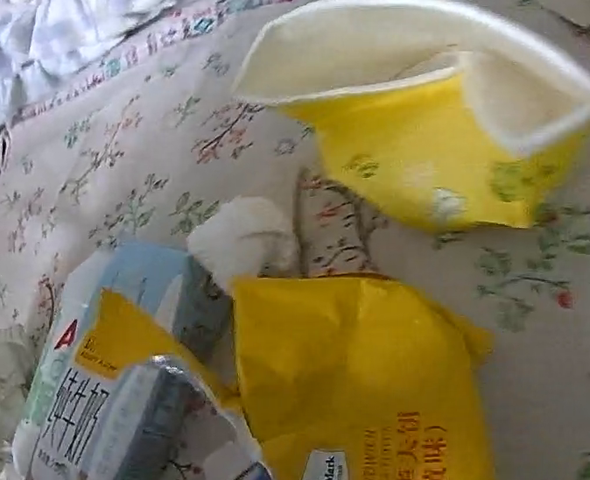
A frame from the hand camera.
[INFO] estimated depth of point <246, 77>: 20.0 centimeters.
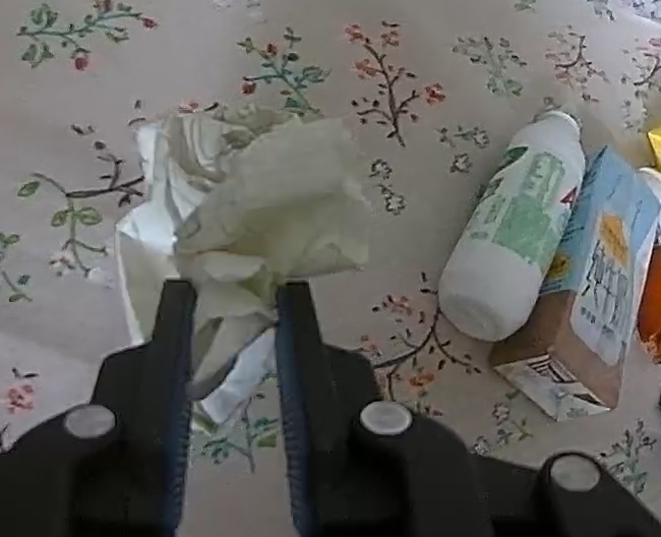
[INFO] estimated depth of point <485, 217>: 24.4 centimeters.
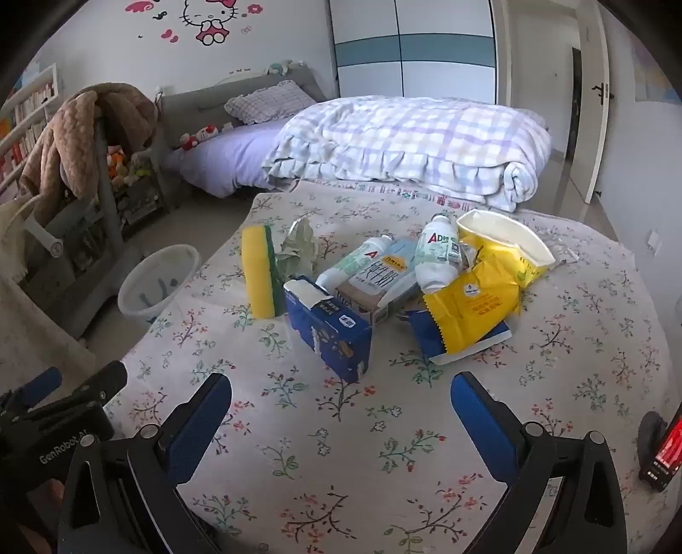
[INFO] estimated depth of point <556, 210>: 131.7 centimeters.
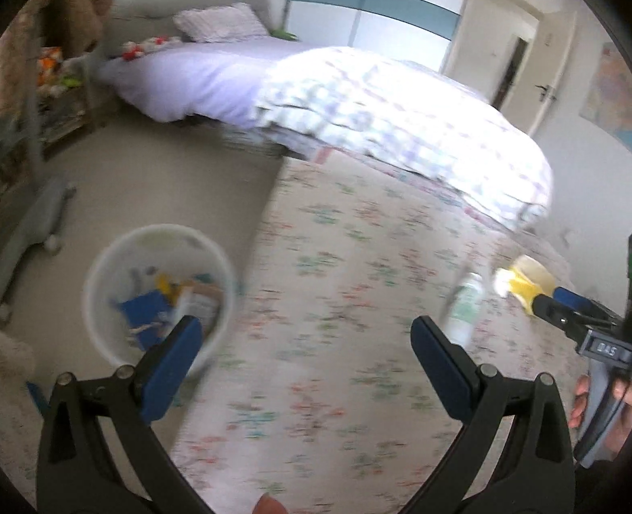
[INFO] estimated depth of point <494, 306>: 30.5 centimeters.
